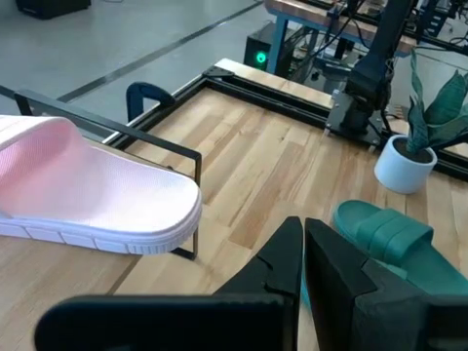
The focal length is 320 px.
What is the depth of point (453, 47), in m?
1.55
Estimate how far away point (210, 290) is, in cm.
39.6
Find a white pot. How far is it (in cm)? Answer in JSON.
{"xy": [401, 174], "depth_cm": 59.6}
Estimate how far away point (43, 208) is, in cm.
23.5
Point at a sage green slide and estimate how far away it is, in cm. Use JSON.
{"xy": [388, 234], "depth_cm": 45.5}
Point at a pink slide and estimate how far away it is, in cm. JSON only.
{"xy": [55, 190], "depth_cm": 24.5}
